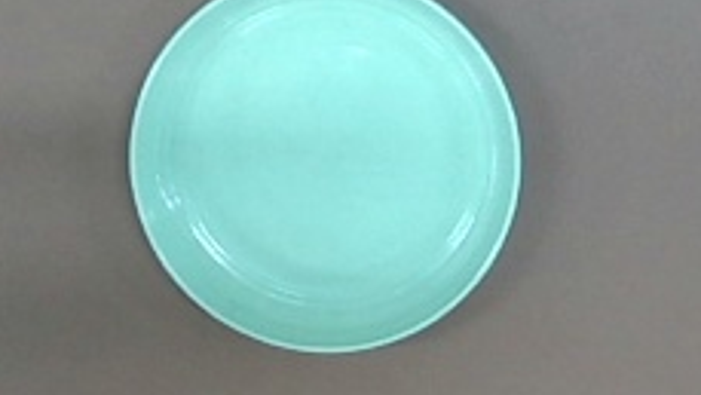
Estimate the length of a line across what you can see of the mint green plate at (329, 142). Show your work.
Actual span ≈ 19.6 cm
Opposite edges: (133, 159), (518, 159)
Span in the image = 518 - 133 = 385 px
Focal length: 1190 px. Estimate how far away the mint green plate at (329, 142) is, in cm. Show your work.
Depth = focal length × actual span / span in the image = 1190 × 19.6 / 385 = 60.6 cm
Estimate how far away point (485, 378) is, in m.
0.645
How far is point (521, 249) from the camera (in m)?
0.632
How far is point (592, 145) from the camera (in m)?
0.621
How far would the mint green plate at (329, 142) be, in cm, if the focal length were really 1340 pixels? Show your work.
Depth = focal length × actual span / span in the image = 1340 × 19.6 / 385 = 68.2 cm
